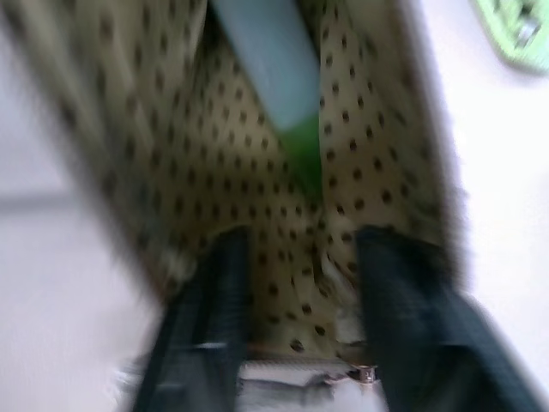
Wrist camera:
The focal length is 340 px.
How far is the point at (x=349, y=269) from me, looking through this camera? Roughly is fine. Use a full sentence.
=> In this image, the depth of the point at (x=349, y=269) is roughly 101 mm.
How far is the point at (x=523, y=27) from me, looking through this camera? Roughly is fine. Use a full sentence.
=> In this image, the depth of the point at (x=523, y=27) is roughly 259 mm.
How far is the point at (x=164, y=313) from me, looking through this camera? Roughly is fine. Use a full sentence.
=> In this image, the depth of the point at (x=164, y=313) is roughly 69 mm.
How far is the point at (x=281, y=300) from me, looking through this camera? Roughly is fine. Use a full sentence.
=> In this image, the depth of the point at (x=281, y=300) is roughly 103 mm.
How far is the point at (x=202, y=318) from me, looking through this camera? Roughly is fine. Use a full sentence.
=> In this image, the depth of the point at (x=202, y=318) is roughly 64 mm.
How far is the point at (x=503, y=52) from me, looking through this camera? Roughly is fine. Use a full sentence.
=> In this image, the depth of the point at (x=503, y=52) is roughly 269 mm.
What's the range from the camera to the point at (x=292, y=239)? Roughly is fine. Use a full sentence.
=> The range from the camera to the point at (x=292, y=239) is 122 mm.
